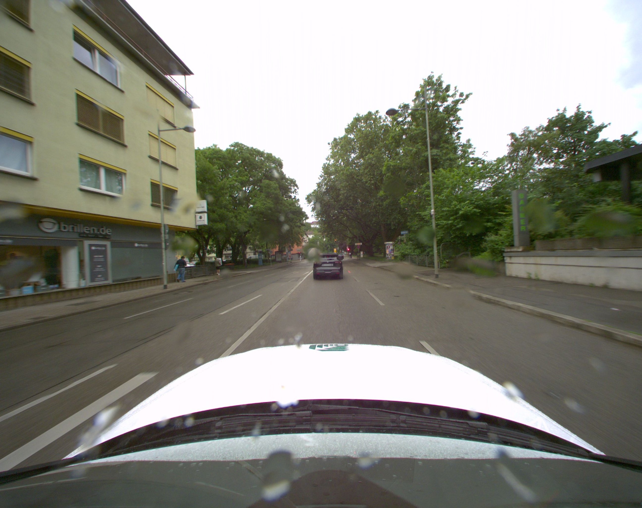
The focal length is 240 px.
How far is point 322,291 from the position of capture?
9.99 metres

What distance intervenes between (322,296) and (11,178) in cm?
1179

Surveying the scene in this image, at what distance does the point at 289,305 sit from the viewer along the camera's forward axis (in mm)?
7210

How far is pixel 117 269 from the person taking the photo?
13052mm

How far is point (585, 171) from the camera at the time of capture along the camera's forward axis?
8.70 m

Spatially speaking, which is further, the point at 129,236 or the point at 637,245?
the point at 129,236

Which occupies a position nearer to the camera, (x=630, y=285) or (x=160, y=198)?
(x=630, y=285)

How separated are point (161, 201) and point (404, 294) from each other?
50.5 feet

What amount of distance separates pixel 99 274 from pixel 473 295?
55.2 feet

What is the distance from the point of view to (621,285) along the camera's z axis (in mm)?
7055

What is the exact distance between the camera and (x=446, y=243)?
17.8 m

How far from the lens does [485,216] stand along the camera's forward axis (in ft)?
51.5

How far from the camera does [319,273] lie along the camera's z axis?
13.6 meters

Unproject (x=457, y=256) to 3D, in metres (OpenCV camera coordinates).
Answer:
(8.60, 0.23, 15.59)

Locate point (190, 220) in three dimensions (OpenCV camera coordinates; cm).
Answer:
(-981, -234, 1752)

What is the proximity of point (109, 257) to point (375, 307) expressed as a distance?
1405 centimetres

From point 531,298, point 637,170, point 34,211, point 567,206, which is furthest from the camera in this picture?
point 567,206

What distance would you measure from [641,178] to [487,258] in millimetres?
5520

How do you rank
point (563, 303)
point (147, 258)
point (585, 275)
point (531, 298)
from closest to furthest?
point (563, 303) → point (531, 298) → point (585, 275) → point (147, 258)

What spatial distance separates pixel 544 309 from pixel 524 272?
19.0 ft

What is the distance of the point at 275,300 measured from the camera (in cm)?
806

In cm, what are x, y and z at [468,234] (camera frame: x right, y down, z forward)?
(1017, -126, 1715)

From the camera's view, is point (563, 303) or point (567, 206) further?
point (567, 206)
